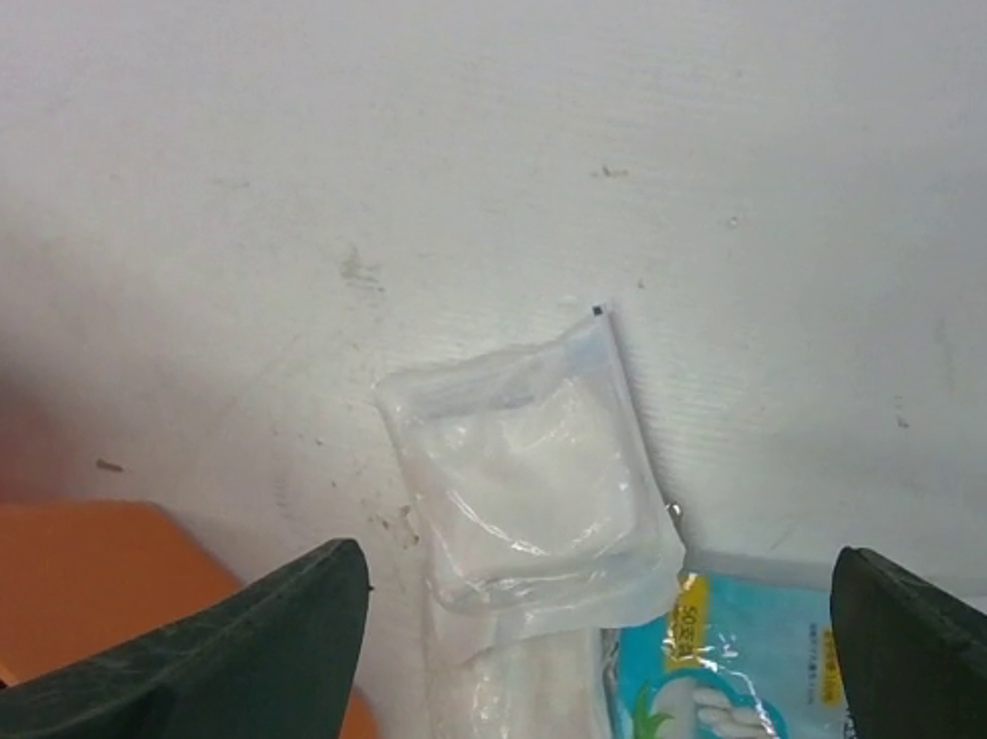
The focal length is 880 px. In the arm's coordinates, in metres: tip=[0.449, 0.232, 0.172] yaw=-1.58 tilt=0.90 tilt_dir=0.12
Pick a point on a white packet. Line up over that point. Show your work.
White packet: pixel (558, 550)
Spot straight below the gripper: (675, 511)
Offset right in the image ~ -0.041 m
Offset up in the image ~ -0.013 m
Image right, in the arm's axes = (cos(yaw), sin(yaw)) = (cos(-1.58), sin(-1.58)) = (-0.009, -1.000)
Image up, in the arm's axes = (-sin(yaw), cos(yaw)) = (1.000, -0.009)
Move = offset right * image right + offset up * image up = -0.041 * (-0.009, -1.000) + (-0.013) * (1.000, -0.009) = (-0.013, 0.041) m
Goal = tip + move = (0.449, 0.232) + (-0.013, 0.041) = (0.436, 0.273) m
Length of the move = sqrt((-0.013)**2 + 0.041**2) = 0.043 m
Lined up already (within 0.02 m)? 0.043 >= 0.02, so no
